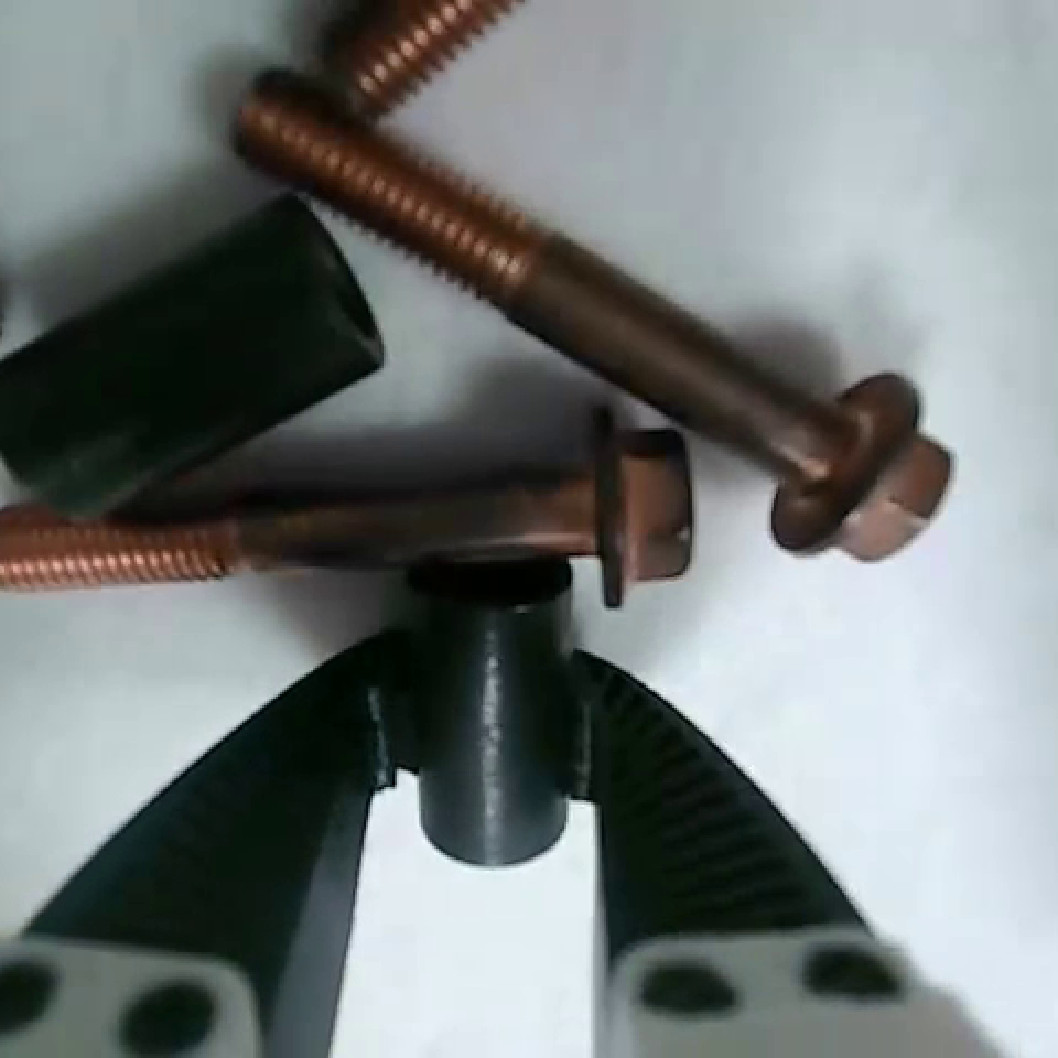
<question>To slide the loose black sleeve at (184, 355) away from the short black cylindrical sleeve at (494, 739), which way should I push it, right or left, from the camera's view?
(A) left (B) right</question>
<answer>A</answer>
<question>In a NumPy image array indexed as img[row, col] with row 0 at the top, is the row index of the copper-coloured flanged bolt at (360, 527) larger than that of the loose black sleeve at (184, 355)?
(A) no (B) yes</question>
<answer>B</answer>
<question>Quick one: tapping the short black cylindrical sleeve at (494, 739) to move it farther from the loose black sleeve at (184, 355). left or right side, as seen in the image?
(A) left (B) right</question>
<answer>A</answer>
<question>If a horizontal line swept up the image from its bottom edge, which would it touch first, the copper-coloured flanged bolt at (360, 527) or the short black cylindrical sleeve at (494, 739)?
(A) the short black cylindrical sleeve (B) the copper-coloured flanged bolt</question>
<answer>A</answer>
